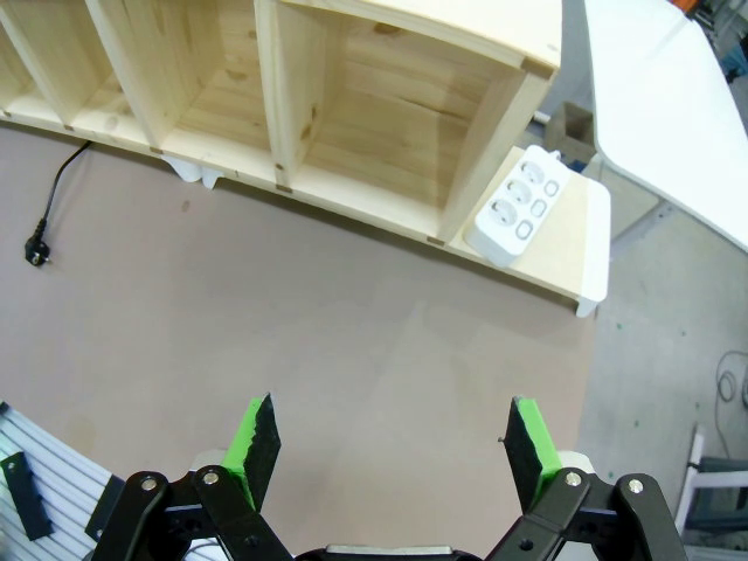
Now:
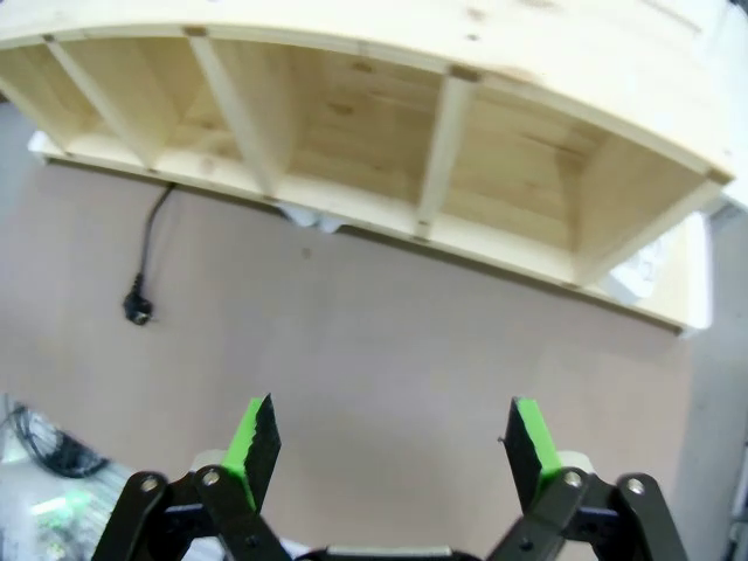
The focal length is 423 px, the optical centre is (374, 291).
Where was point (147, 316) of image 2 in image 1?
[43, 257]
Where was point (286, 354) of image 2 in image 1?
[155, 297]
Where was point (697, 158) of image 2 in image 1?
[500, 47]
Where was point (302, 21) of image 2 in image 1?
out of view
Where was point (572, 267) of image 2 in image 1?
[437, 222]
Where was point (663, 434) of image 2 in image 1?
[555, 415]
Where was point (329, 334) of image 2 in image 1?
[195, 280]
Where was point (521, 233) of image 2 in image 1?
[387, 186]
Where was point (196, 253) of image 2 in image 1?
[95, 203]
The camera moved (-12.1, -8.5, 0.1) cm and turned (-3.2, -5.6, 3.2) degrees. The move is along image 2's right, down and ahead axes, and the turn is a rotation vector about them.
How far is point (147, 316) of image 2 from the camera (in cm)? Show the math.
In image 1: (43, 257)
Lens distortion: too large to triangulate
Depth ~ 51.4 cm
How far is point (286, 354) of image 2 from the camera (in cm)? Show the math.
In image 1: (155, 297)
Lens distortion: too large to triangulate
Depth ~ 51.2 cm
